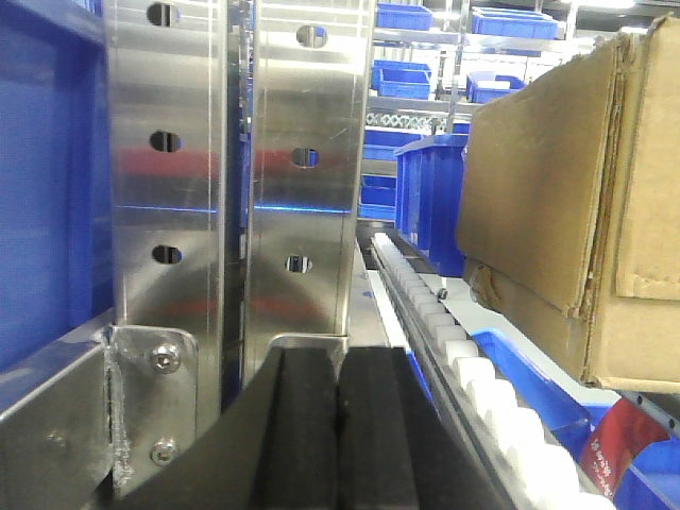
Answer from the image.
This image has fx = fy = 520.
Measured from the camera, the white rollers at x=457, y=352 are 15 inches away.
Point x=248, y=479 is at a depth of 3 inches.
The estimated distance from point x=53, y=92 to the white rollers at x=457, y=352 is 12 inches.
The camera sees point x=53, y=92 at a depth of 9 inches.
The camera depth at point x=47, y=414 is 8 inches.
The range from the camera to point x=559, y=176 is 13 inches.
In the real scene, point x=622, y=160 and point x=47, y=414 are separated by 12 inches, point to point.
Of the two, point x=622, y=160 and point x=260, y=115, the one nearest the camera is point x=260, y=115.
